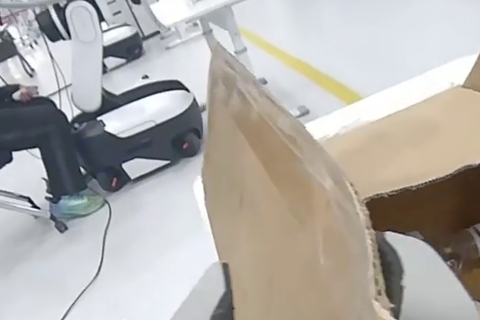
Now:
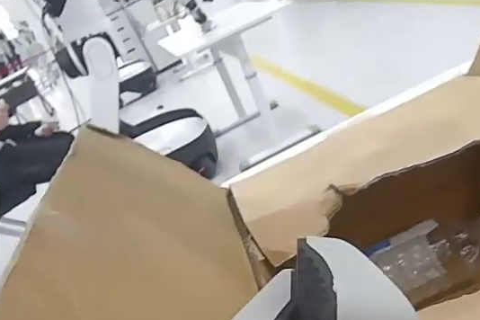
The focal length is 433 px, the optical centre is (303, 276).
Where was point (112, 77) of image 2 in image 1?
[96, 42]
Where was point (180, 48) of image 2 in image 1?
[169, 18]
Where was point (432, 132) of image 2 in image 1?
[425, 149]
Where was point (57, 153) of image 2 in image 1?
[36, 121]
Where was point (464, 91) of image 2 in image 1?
[460, 106]
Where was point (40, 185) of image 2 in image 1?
[16, 153]
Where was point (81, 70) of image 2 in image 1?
[63, 34]
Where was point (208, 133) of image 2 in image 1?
[195, 108]
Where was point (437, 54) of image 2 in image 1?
[431, 40]
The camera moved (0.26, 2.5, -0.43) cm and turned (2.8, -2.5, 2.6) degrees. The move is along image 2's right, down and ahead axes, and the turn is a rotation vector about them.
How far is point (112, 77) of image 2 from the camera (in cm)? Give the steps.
Match in image 1: (96, 42)
Lens distortion: too large to triangulate
Depth by eye ≈ 205.3 cm
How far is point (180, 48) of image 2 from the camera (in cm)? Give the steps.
Match in image 1: (169, 18)
Lens distortion: too large to triangulate
Depth by eye ≈ 199.3 cm
